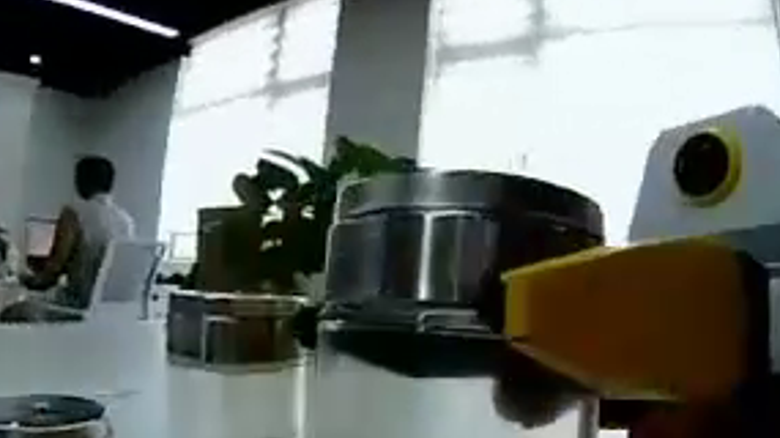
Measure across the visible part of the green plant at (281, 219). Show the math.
Actual size ≈ 32.7 cm
Endpoints: (232, 275), (352, 140)
Size in pixels = √((352 − 232)² + (275 − 140)²) = 181 px
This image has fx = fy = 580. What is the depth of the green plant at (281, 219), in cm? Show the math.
Depth = focal length × actual size ÷ size in pixels = 580 × 32.7 ÷ 181 = 104.8 cm
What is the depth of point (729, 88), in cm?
209.7
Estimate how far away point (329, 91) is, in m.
3.095
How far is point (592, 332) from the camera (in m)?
0.074
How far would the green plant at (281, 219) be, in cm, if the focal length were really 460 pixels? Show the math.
Depth = focal length × actual size ÷ size in pixels = 460 × 32.7 ÷ 181 = 83.1 cm
